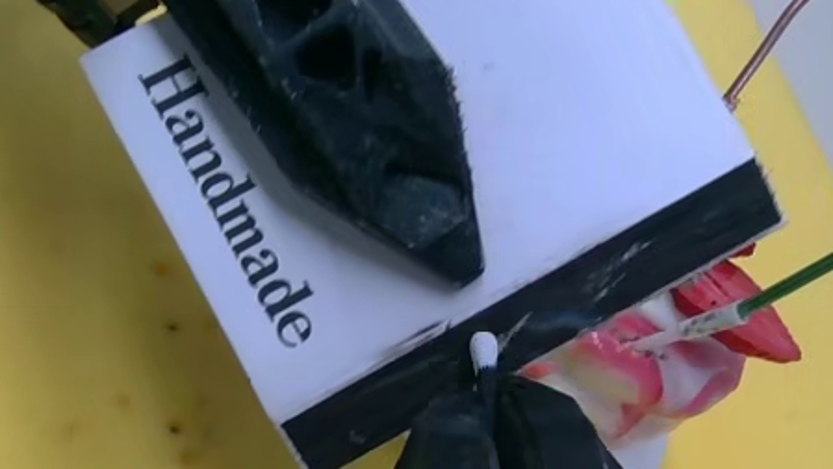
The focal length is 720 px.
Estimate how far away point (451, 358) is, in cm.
10.9
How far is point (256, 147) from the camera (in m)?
0.109
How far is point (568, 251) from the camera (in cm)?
11.0
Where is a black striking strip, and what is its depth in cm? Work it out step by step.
Position in the image: (731, 210)
Edges: (299, 451), (769, 190)
Span in the image = √((769 − 299)² + (451 − 190)²) = 538 px
Real span ≈ 8.3 cm
Depth = focal length × real span / span in the image = 720 × 8.3 / 538 = 11.1 cm
